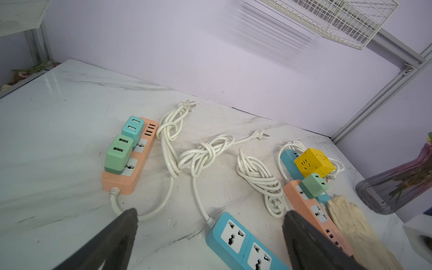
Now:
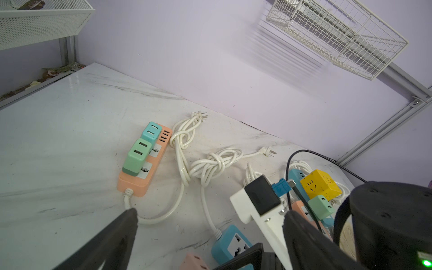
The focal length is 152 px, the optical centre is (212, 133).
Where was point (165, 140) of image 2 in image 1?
[151, 133]
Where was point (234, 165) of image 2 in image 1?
[226, 152]
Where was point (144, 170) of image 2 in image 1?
[129, 167]
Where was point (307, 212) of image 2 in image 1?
[302, 191]
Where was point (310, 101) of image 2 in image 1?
[301, 79]
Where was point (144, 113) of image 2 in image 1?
[128, 108]
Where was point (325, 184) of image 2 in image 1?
[318, 162]
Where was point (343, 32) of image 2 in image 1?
[331, 0]
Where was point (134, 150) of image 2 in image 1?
[114, 148]
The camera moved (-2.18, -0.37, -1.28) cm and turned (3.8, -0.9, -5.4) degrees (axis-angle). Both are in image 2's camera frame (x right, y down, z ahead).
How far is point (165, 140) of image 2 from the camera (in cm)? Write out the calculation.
Match in image 1: (151, 133)
Lens distortion: small
Without the rotation = (151, 133) rotated by (-3.8, 0.9, 5.4) degrees = (153, 137)
Parallax in x = 153 - 165 = -12 px
Pixels from centre = 153 - 212 = -59 px
Depth = (focal length · move right - pixels from centre · move ahead) / parallax = (152 · (-2.18) - (-59) · (-1.28)) / (-12) = (-331.36 - 75.52) / (-12) = -406.88 / (-12) = 33.9 cm
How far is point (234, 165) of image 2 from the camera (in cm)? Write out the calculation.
Match in image 1: (226, 152)
Lens distortion: small
Without the rotation = (226, 152) rotated by (-3.8, 0.9, 5.4) degrees = (226, 164)
Parallax in x = 226 - 234 = -8 px, too small to triangulate
Depth ≈ 42.9 cm
